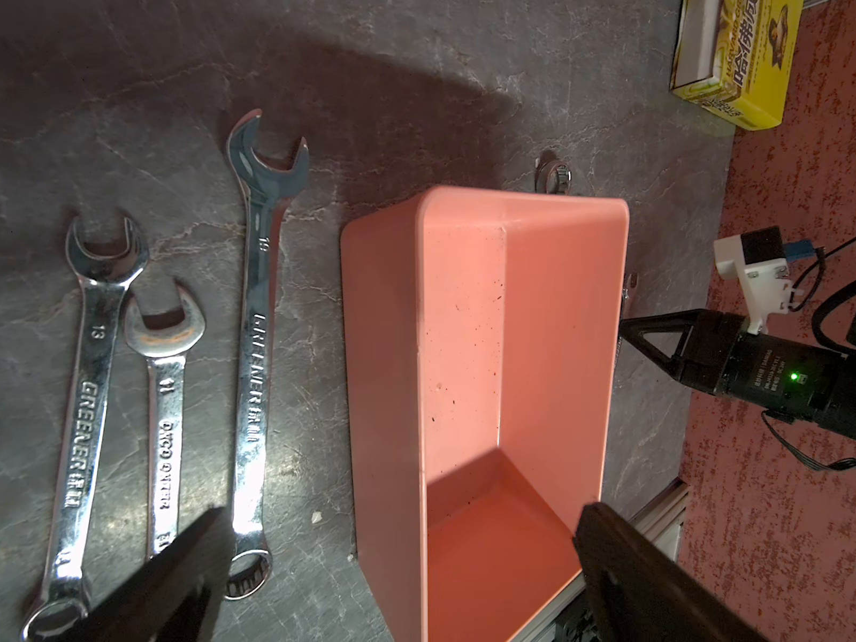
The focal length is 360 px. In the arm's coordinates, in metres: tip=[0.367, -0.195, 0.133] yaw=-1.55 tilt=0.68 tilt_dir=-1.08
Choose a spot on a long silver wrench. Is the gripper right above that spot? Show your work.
Long silver wrench: at (272, 185)
Where the gripper would land: (273, 384)
Gap right in the picture ≈ 0.005 m
Gap up in the picture ≈ 0.095 m
Picture right, in the arm's axes = (cos(yaw), sin(yaw)) = (cos(-1.55), sin(-1.55)) = (0.021, -1.000)
Picture up, in the arm's axes = (-sin(yaw), cos(yaw)) = (1.000, 0.021)
Move = gap right × picture right + gap up × picture up = 0.005 × (0.021, -1.000) + 0.095 × (1.000, 0.021) = (0.095, -0.003) m
Target = tip + move = (0.367, -0.195) + (0.095, -0.003) = (0.462, -0.198) m
Distance to move = √(0.095² + (-0.003)²) = 0.095 m
Lined up (within 0.02 m)? 0.095 ≥ 0.02, so no
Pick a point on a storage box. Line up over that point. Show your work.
Storage box: at (482, 277)
Where the gripper would land: (273, 384)
Gap right in the picture ≈ 0.151 m
Gap up in the picture ≈ 0.046 m
Picture right, in the arm's axes = (cos(yaw), sin(yaw)) = (cos(-1.55), sin(-1.55)) = (0.021, -1.000)
Picture up, in the arm's axes = (-sin(yaw), cos(yaw)) = (1.000, 0.021)
Move = gap right × picture right + gap up × picture up = 0.151 × (0.021, -1.000) + 0.046 × (1.000, 0.021) = (0.049, -0.150) m
Target = tip + move = (0.367, -0.195) + (0.049, -0.150) = (0.416, -0.345) m
Distance to move = √(0.049² + (-0.150)²) = 0.158 m
Lined up to begin with (within 0.02 m)? 0.158 ≥ 0.02, so no
